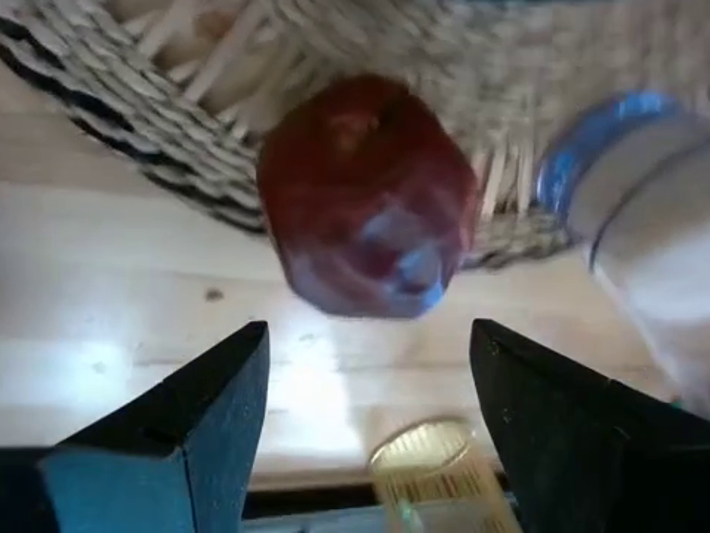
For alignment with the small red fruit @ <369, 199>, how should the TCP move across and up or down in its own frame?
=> Left by 0.2 cm and up by 2.9 cm
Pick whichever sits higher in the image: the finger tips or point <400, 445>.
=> The finger tips
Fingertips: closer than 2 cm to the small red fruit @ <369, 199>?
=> Nope
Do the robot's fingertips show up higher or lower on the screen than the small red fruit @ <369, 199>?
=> Lower
